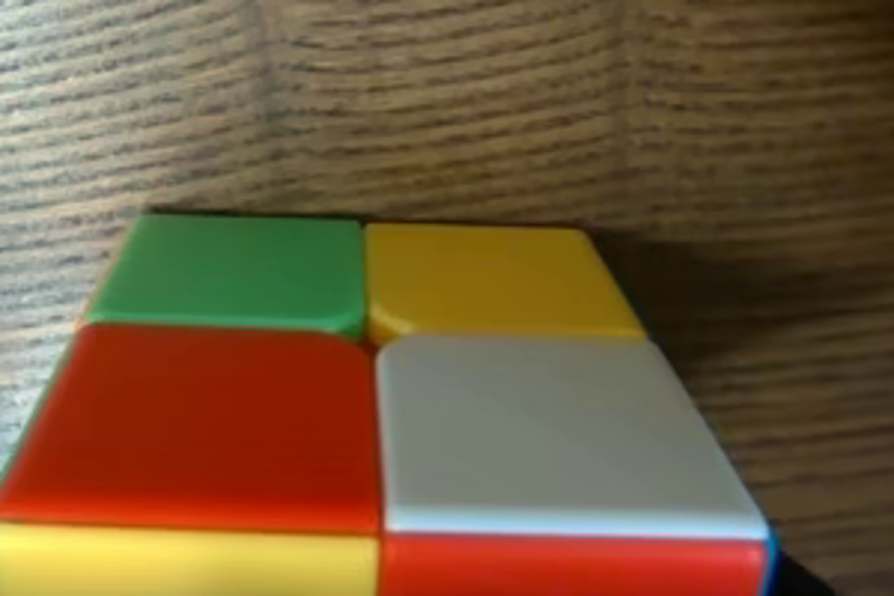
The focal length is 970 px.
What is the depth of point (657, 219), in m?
0.107
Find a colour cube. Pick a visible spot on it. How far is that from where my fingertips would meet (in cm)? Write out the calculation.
Where the fingertips would meet: at (348, 525), depth ~ 9.5 cm
Colour cube: at (373, 505), depth ~ 6.2 cm
Forward = object depth - fingertip depth = 6.2 - 9.5 = -3.3 cm
Right of the fingertips ~ 0.2 cm
Down from the fingertips ~ -1.3 cm
Straight-line distance = sqrt(forward**2 + right**2 + down**2) = sqrt((-3.3)**2 + 0.2**2 + (-1.3)**2) = 3.6 cm
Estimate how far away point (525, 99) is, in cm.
10.2
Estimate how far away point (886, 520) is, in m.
0.121
